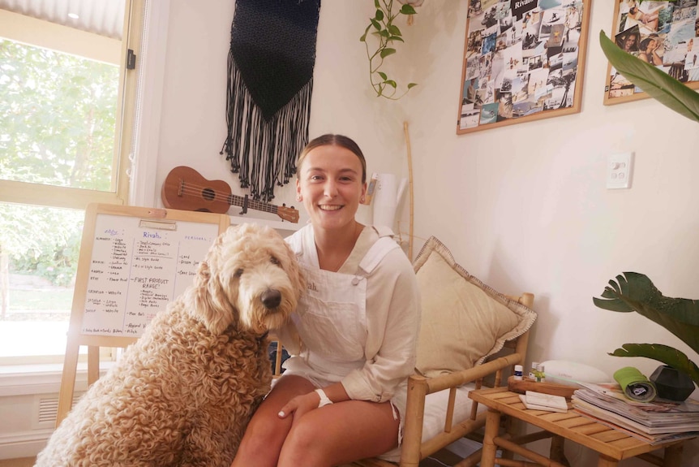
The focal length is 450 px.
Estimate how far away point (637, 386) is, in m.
1.395
